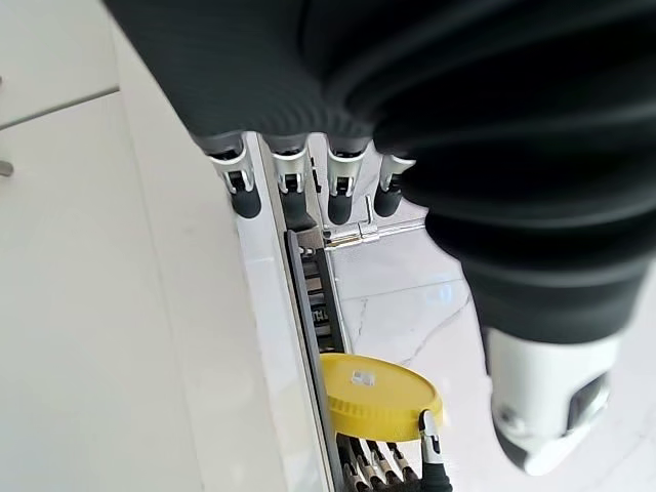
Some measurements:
### The spot at (33,22) is further than the spot at (158,128) by how much?
2.6 cm

### does the spot at (154,226) sit closer to the lens than the spot at (331,38) does
Nope

### How far away does the spot at (166,85) sit from the point where this was shot?
7.6 cm

### Please report the distance between the lens and the spot at (194,47).
6.4 cm

### So how far away from us is the spot at (609,410) in this picture?
70.8 cm

### Next, the distance between the spot at (609,410) and the spot at (154,226).
95.6 cm

